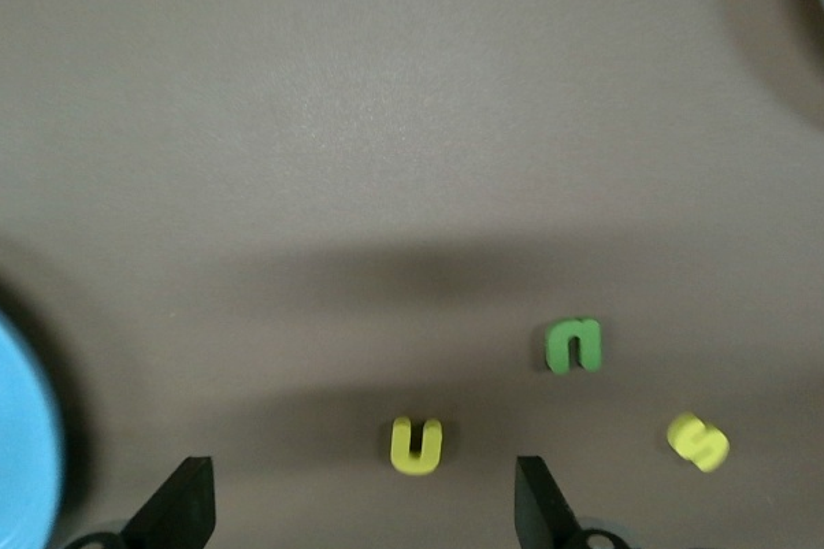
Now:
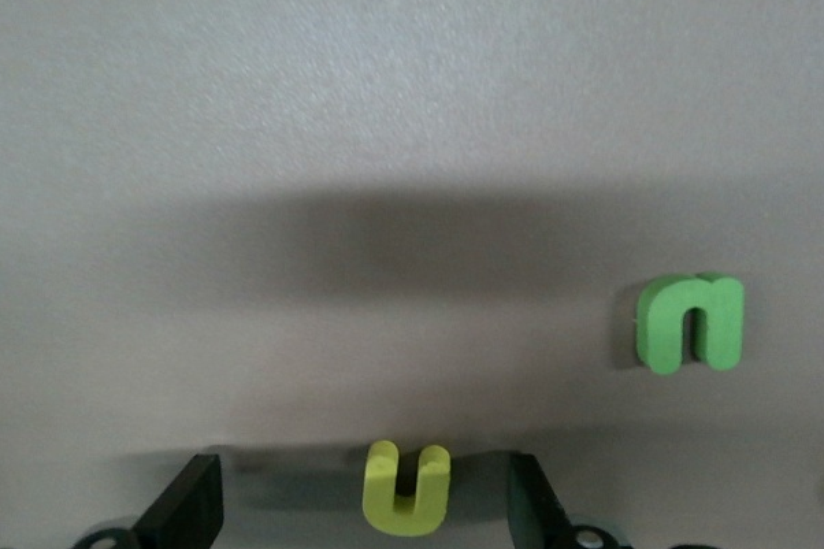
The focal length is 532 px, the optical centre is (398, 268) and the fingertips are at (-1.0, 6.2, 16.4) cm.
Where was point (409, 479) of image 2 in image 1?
[418, 440]
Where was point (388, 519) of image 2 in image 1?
[405, 464]
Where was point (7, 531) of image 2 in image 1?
[166, 465]
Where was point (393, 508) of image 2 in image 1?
[408, 457]
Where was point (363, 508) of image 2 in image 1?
[391, 458]
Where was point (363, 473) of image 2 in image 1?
[390, 437]
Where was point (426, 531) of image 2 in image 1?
[427, 471]
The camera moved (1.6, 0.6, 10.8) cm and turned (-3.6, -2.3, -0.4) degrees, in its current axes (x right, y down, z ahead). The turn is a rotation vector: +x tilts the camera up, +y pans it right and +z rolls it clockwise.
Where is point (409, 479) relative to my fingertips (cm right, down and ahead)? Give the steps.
In image 1: (418, 440)
Lens distortion: small
With the camera's turn undone = (418, 440) rotated by (3.6, 2.3, 0.4) degrees = (438, 404)
Parallax in y = 404 - 479 = -75 px
Pixels from centre = 404 - 268 = 136 px
Depth = (focal length × move down - pixels from centre × move ahead) / parallax = (532 × 0.6 - 136 × 10.8) / (-75) = (319.2 - 1468.8) / (-75) = -1149.6 / (-75) = 15.3 cm
Right of the camera = (x - centre x) × depth / focal length = (409 - 398) × 15.3 / 532 = 0.3 cm
Down from the camera = (y - centre y) × depth / focal length = (479 - 268) × 15.3 / 532 = 6.1 cm
From the fingertips = (right, down, depth) - fingertips = (0.3, 6.1, 15.3) - (-1.0, 6.2, 16.4) = (1.3, -0.1, -1.1) cm
Is that point where the fingertips would close? yes
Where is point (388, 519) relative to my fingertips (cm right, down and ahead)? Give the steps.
In image 1: (405, 464)
Lens distortion: small
With the camera's turn undone = (405, 464) rotated by (3.6, 2.3, 0.4) degrees = (425, 427)
Parallax in y = 427 - 519 = -92 px
Pixels from centre = 427 - 268 = 159 px
Depth = (focal length × move down - pixels from centre × move ahead) / parallax = (532 × 0.6 - 159 × 10.8) / (-92) = (319.2 - 1717.2) / (-92) = -1398 / (-92) = 15.2 cm
Right of the camera = (x - centre x) × depth / focal length = (388 - 398) × 15.2 / 532 = -0.3 cm
Down from the camera = (y - centre y) × depth / focal length = (519 - 268) × 15.2 / 532 = 7.2 cm
From the fingertips = (right, down, depth) - fingertips = (-0.3, 7.2, 15.2) - (-1.0, 6.2, 16.4) = (0.7, 1.0, -1.2) cm
Is that point where the fingertips would close? yes
